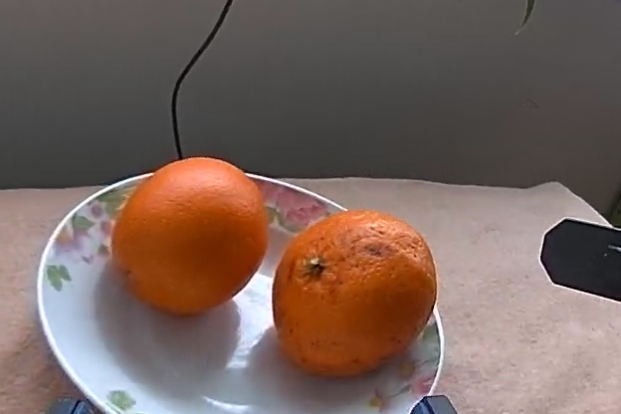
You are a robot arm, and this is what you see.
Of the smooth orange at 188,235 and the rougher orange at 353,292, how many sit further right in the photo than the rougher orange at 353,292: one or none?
none

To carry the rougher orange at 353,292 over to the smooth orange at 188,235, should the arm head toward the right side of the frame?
no

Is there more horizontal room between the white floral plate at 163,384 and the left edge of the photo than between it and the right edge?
no

